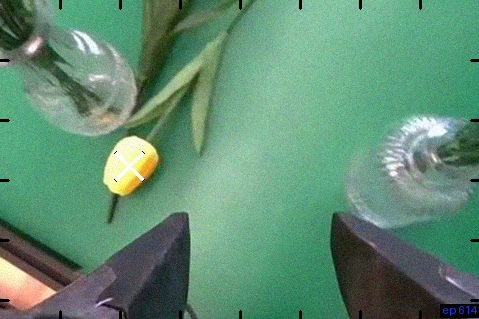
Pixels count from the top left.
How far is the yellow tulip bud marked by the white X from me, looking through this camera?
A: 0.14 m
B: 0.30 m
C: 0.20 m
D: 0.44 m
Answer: B: 0.30 m
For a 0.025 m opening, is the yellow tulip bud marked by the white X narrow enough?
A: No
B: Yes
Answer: A: No
